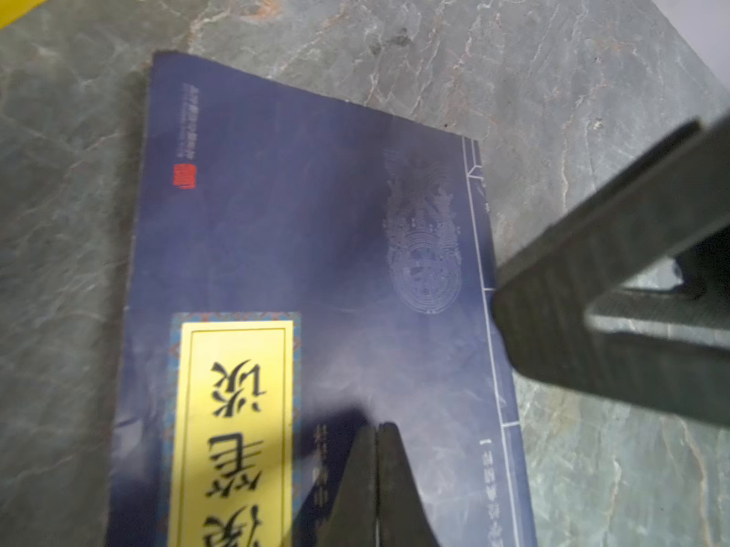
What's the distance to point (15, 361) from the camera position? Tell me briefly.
The camera is 8.6 centimetres from point (15, 361).
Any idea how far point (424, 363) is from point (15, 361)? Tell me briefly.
It comes to 11.9 centimetres.
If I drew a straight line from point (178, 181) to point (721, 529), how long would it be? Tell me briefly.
The distance is about 27.8 centimetres.
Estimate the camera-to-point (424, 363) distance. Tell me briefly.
It's roughly 11.1 centimetres from the lens.
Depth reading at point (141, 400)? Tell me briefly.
I'd estimate 7.9 centimetres.
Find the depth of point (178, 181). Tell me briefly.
I'd estimate 9.2 centimetres.
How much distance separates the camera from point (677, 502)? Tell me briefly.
14.4 centimetres or so.
